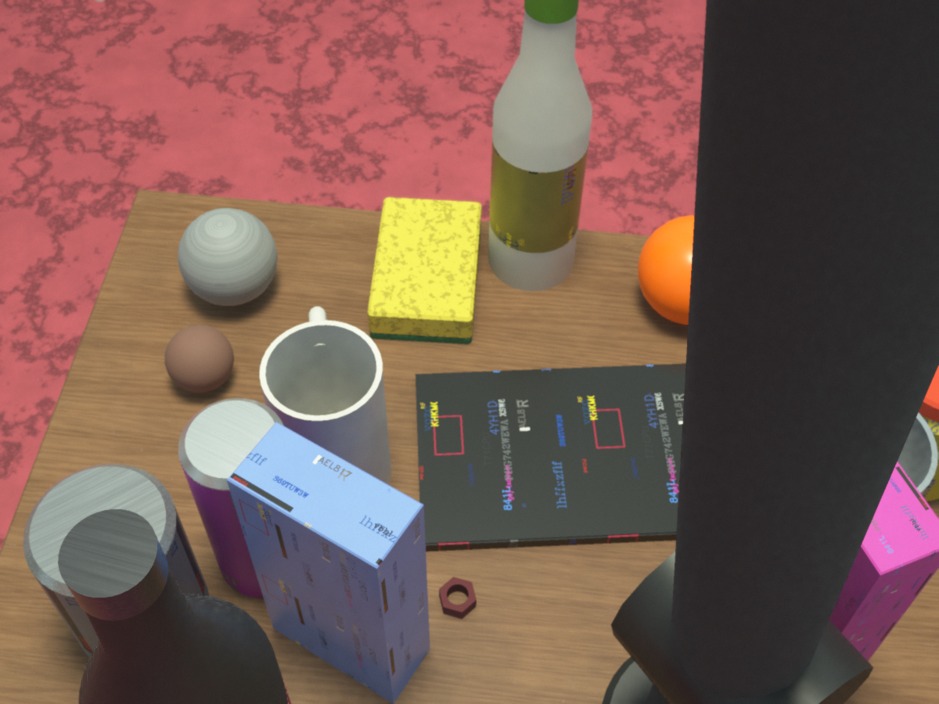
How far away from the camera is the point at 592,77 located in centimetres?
184.3

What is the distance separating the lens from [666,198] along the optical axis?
1.694m

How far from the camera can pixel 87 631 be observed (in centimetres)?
59.9

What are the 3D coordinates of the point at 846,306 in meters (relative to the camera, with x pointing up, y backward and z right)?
(0.009, -0.222, 0.071)

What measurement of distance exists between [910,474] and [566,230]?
26.2 cm

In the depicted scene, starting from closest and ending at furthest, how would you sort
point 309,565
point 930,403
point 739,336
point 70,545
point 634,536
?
point 739,336, point 70,545, point 309,565, point 930,403, point 634,536

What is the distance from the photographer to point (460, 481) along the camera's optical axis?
713 millimetres

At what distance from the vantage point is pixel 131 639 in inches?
15.03

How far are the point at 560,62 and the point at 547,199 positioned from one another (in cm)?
9.7

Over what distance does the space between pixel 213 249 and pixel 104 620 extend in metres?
0.412

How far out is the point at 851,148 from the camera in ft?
0.605

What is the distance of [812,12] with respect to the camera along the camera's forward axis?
0.167 m

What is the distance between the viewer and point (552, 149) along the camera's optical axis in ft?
2.307

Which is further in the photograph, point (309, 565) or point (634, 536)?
point (634, 536)

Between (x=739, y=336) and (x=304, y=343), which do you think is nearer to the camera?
(x=739, y=336)

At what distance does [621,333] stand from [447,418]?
137mm

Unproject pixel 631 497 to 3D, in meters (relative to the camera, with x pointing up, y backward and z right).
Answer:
(-0.087, -0.707, 0.097)
